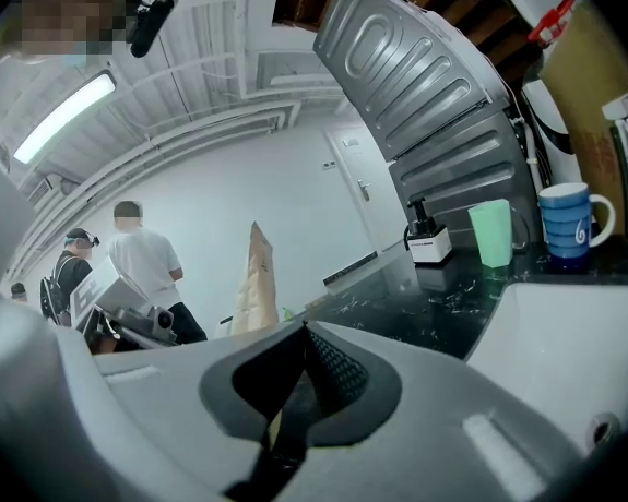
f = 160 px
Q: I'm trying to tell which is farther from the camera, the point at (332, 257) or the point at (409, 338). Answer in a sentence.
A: The more distant is the point at (332, 257).
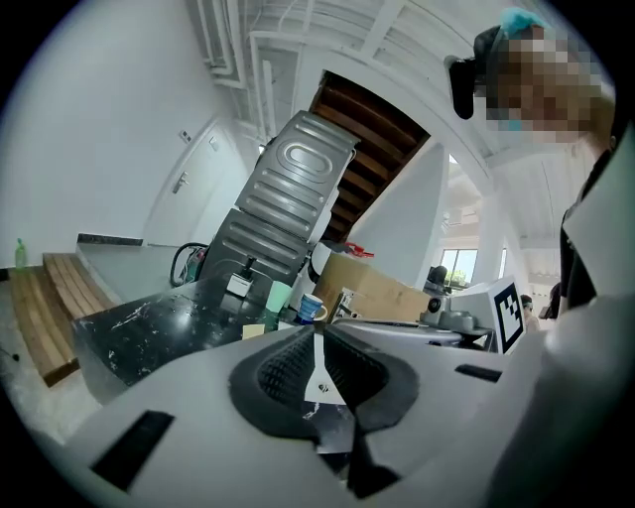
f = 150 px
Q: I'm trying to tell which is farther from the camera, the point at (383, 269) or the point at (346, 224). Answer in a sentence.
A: The more distant is the point at (346, 224).
